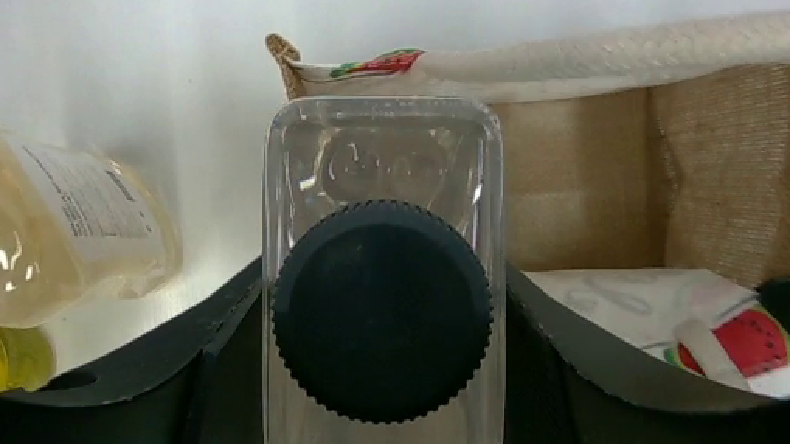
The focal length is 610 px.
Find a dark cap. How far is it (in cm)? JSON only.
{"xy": [381, 292], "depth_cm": 9.6}
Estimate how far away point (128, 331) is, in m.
0.369
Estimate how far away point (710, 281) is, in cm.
25.7
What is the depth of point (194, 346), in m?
0.089
